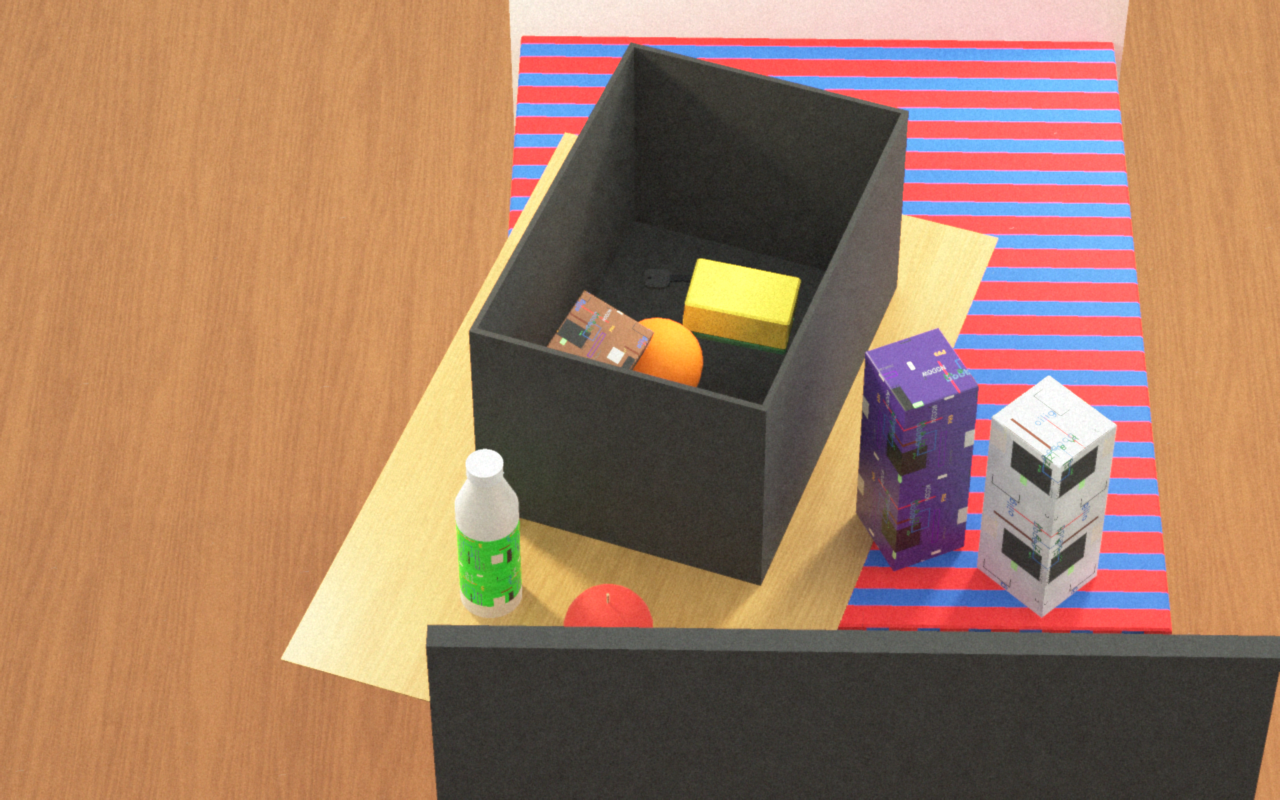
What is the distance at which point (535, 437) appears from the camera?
309.8cm

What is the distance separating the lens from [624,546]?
315.9 centimetres

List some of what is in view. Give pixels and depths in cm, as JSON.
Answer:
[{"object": "sponge", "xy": [741, 306], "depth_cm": 317.9}]

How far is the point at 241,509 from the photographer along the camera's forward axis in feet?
13.67

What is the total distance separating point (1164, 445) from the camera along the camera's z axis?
4.23 m

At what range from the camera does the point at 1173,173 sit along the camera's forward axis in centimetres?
453.3

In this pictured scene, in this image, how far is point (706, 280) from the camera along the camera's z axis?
3.20m

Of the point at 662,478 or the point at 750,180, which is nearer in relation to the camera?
the point at 662,478

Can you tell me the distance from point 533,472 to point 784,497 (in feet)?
0.70

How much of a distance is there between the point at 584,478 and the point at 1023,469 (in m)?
0.38

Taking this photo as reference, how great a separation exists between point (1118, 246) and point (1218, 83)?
50.96 inches

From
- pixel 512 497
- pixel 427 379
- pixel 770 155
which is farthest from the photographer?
pixel 427 379

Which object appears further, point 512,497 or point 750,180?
point 750,180

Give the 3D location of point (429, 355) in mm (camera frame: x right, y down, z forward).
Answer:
(-248, -52, 4329)

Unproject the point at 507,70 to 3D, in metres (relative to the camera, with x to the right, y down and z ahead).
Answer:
(-0.168, -0.418, 4.666)

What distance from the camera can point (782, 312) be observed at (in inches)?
125.09

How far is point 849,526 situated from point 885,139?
346 millimetres

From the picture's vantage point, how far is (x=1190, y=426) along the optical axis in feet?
13.94
